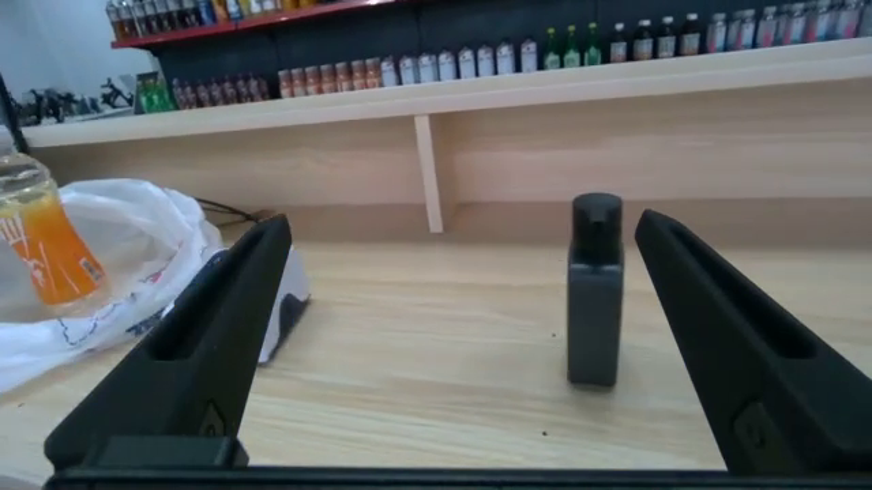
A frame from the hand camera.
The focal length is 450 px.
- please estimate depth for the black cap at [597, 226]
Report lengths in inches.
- 11.0 in
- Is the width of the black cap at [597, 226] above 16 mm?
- yes
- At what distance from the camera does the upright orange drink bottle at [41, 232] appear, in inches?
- 19.5 in
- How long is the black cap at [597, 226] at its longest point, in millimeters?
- 44 mm
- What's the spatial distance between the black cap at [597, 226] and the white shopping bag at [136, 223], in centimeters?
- 59.8 cm
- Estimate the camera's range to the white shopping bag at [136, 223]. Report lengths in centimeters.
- 60.2 cm
